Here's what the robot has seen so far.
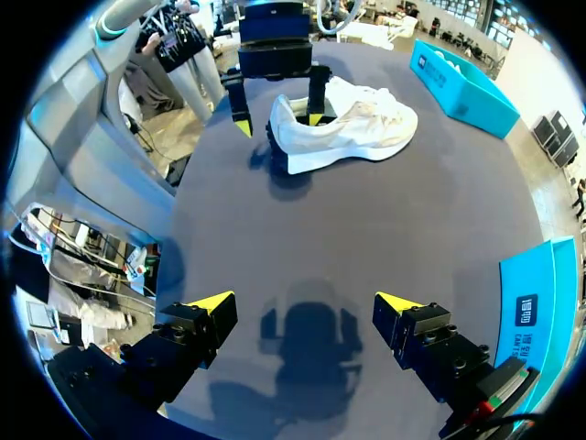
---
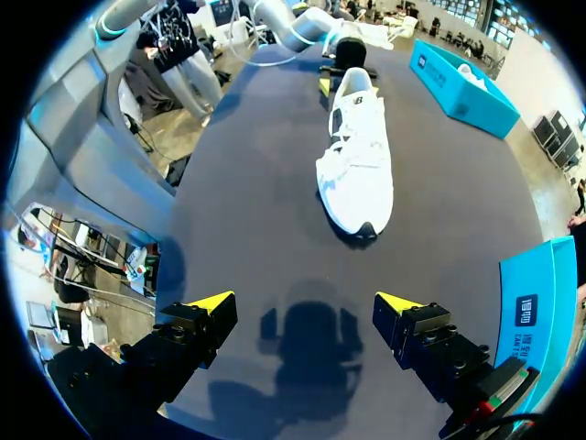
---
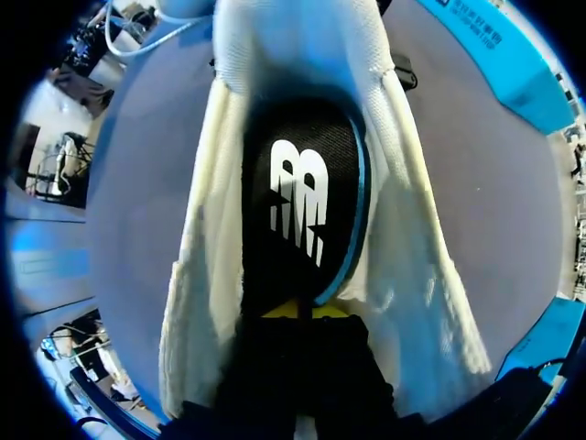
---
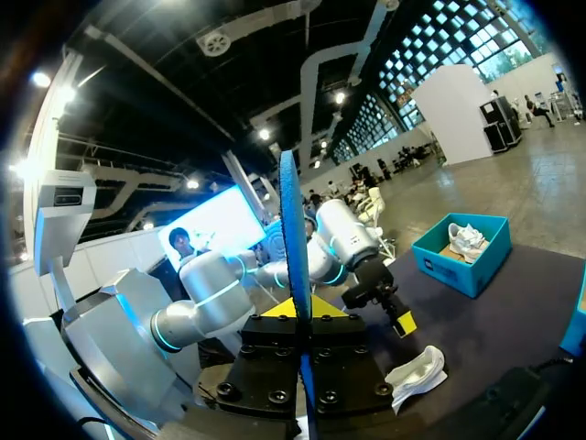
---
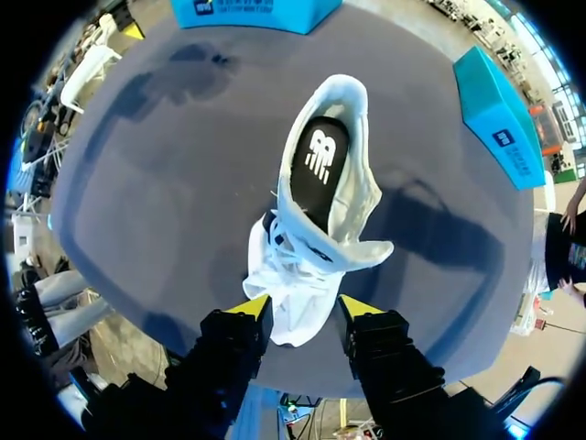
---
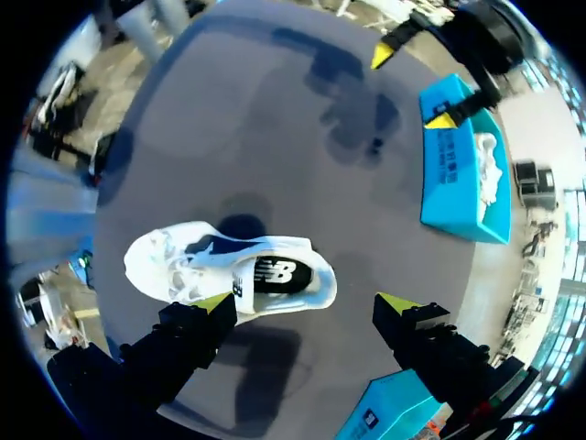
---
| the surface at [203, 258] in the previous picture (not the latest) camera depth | 22.6 centimeters |
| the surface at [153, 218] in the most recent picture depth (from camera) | 22.9 centimeters |
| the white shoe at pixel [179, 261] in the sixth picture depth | 17.3 centimeters |
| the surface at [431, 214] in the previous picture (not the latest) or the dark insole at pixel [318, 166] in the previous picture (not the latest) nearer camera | the dark insole at pixel [318, 166] in the previous picture (not the latest) |
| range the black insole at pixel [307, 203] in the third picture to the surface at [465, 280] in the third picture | 16.4 centimeters |
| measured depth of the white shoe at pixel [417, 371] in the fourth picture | 32.5 centimeters |
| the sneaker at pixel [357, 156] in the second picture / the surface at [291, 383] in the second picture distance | 31.5 centimeters |
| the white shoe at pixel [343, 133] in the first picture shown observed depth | 24.6 centimeters |
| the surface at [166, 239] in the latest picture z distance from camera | 19.4 centimeters |
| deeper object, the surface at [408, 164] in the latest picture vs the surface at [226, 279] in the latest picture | the surface at [408, 164] in the latest picture |
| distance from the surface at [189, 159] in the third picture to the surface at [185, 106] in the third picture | 6.7 centimeters |
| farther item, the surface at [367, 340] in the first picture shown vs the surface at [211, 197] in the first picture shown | the surface at [211, 197] in the first picture shown |
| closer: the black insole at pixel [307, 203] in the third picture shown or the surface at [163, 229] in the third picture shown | the black insole at pixel [307, 203] in the third picture shown |
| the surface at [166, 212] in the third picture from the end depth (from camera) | 507.4 centimeters |
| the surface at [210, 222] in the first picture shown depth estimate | 29.1 centimeters |
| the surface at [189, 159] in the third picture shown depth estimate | 13.8 centimeters |
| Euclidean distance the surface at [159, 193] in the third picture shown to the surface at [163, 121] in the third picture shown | 8.3 centimeters |
